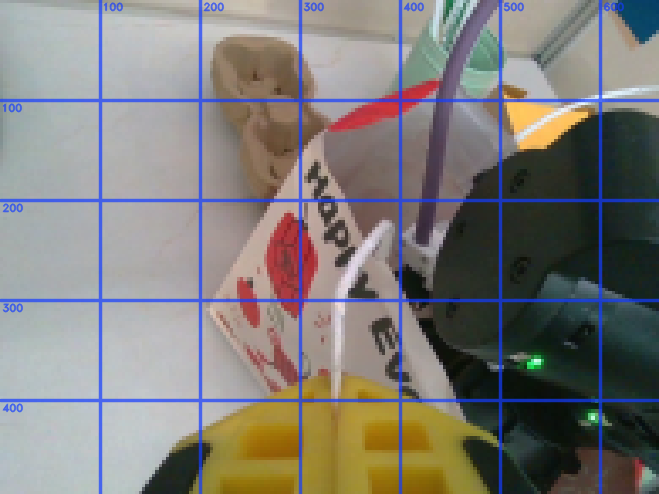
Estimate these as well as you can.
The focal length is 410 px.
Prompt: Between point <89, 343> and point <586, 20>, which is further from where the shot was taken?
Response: point <586, 20>

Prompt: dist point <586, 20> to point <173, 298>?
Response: 89.2 centimeters

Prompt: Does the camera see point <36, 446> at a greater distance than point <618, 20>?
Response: no

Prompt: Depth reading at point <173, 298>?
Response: 38.5 centimeters

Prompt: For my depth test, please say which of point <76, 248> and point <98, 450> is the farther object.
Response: point <76, 248>

